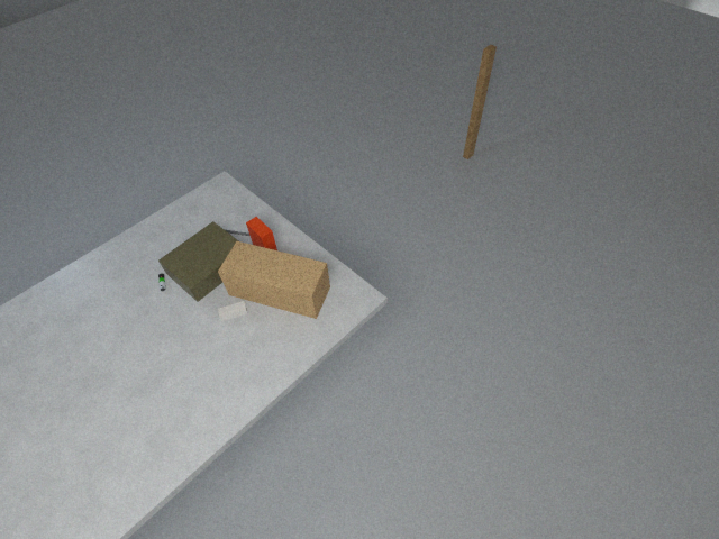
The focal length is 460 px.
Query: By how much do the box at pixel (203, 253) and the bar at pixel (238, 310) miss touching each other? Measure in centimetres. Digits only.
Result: 7
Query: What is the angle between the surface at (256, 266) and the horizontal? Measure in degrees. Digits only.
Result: 0
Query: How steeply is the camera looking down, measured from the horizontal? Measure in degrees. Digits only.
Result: 53
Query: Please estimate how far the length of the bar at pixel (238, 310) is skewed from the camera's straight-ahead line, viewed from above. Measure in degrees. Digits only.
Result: 73
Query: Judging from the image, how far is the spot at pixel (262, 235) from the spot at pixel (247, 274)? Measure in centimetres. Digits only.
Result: 13
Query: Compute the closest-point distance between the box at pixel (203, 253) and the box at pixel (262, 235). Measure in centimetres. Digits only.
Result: 3
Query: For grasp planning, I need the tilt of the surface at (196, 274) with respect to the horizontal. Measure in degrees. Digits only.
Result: 1
